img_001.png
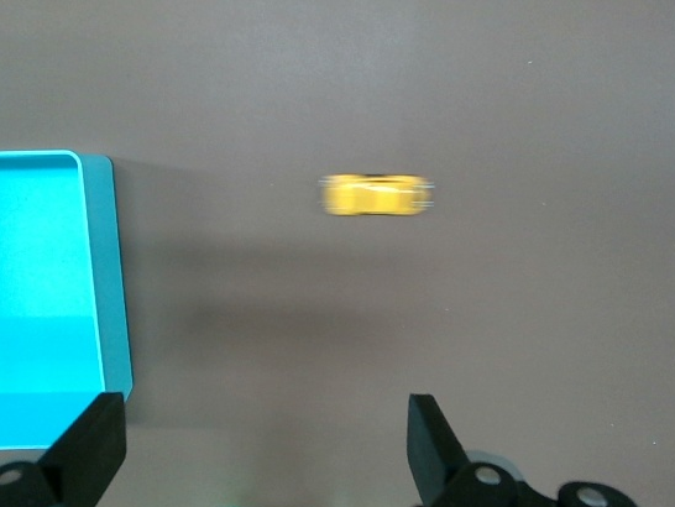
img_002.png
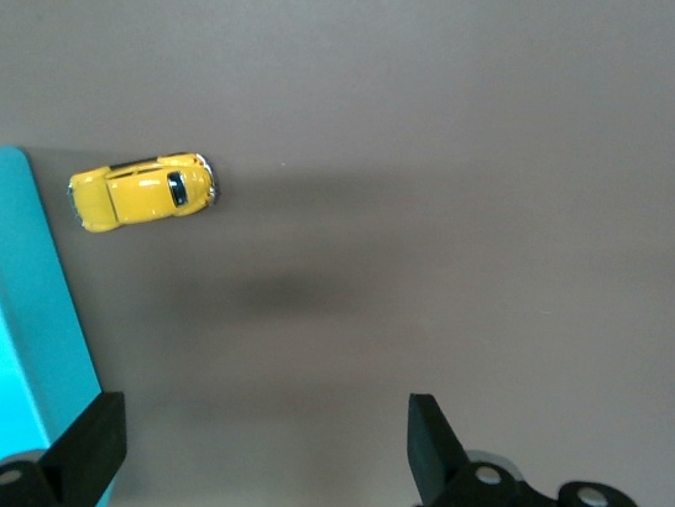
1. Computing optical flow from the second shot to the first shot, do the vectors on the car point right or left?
right
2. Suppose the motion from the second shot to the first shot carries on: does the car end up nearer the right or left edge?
right
